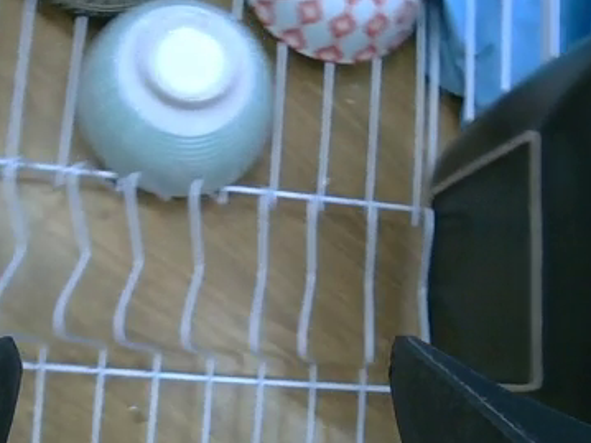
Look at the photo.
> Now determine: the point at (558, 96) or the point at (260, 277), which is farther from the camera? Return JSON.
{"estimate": "point at (260, 277)"}
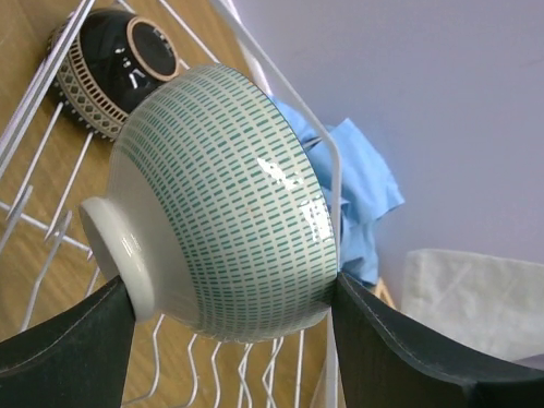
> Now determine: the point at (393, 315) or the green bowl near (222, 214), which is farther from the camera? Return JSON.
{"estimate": "green bowl near (222, 214)"}
